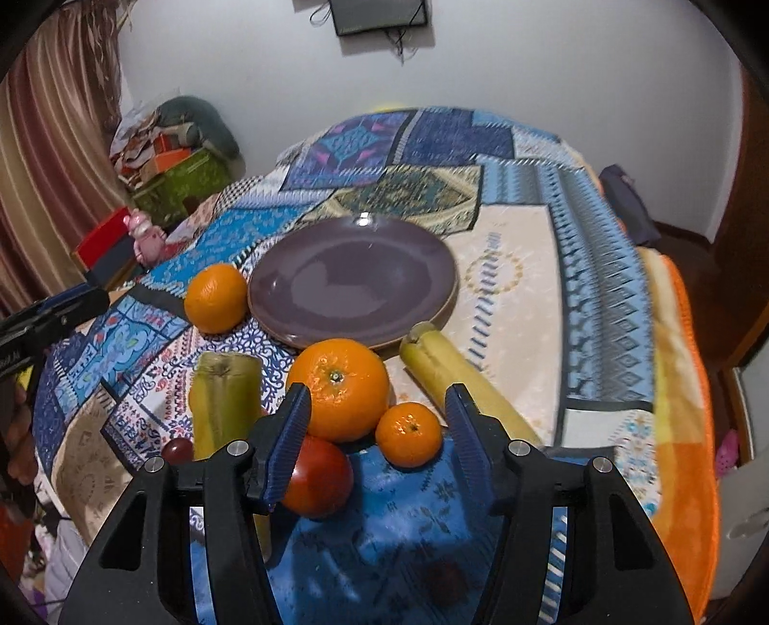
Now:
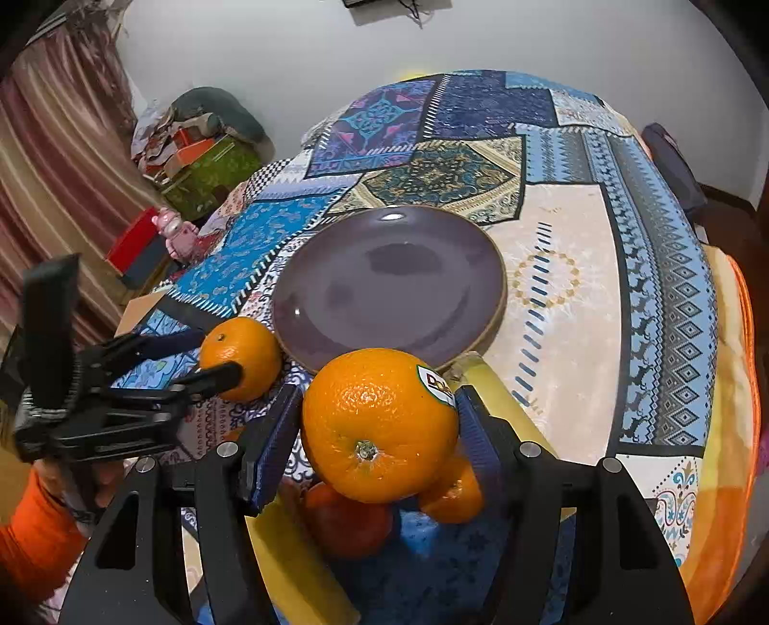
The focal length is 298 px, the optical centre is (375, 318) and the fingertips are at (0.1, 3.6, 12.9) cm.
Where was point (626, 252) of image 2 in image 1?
[565, 252]
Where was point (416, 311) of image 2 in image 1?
[380, 296]
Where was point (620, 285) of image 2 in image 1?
[558, 276]
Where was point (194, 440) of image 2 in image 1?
[163, 405]
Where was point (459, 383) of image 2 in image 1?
[419, 344]
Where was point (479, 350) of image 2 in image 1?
[435, 324]
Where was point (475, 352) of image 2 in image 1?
[430, 323]
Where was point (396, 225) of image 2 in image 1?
[365, 229]
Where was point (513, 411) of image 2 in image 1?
[470, 375]
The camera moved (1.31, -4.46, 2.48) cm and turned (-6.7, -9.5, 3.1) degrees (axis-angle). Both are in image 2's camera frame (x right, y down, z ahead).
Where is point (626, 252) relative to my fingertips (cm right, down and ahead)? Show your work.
Match in image 1: (565, 252)
Lens distortion: significant, but it mostly cancels in the depth
Without the rotation = (565, 252) rotated by (6.7, 9.5, -3.1) degrees = (648, 189)
Shift in y = 189 - 252 = -63 px
Pixels from centre = 189 - 318 = -129 px
Depth = (focal length * move down - pixels from centre * move ahead) / shift = (298 * (-4.46) - (-129) * 2.48) / (-63) = (-1329.08 - (-319.92)) / (-63) = -1009.16 / (-63) = 16.0 cm
Right of the camera ≈ 19.0 cm
Down from the camera ≈ -5.0 cm
Offset = (right, down, depth) - fingertips = (19.0, -5.0, 16.0) - (0.1, 3.6, 12.9) = (18.9, -8.6, 3.1) cm
Would closing now pinch that exact spot? no
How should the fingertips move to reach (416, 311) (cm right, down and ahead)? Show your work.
Match in image 1: (380, 296)
Lens distortion: small
Without the rotation = (380, 296) rotated by (6.7, 9.5, -3.1) degrees = (428, 258)
Shift in y = 258 - 311 = -53 px
Pixels from centre = 258 - 318 = -60 px
Depth = (focal length * move down - pixels from centre * move ahead) / shift = (298 * (-4.46) - (-60) * 2.48) / (-53) = (-1329.08 - (-148.8)) / (-53) = -1180.28 / (-53) = 22.3 cm
Right of the camera = (x - centre x) * depth / focal length = (416 - 375) * 22.3 / 298 = 3.1 cm
Down from the camera = (y - centre y) * depth / focal length = (311 - 318) * 22.3 / 298 = -0.5 cm
Offset = (right, down, depth) - fingertips = (3.1, -0.5, 22.3) - (0.1, 3.6, 12.9) = (3.0, -4.1, 9.4) cm
Would closing now pinch that exact spot? no
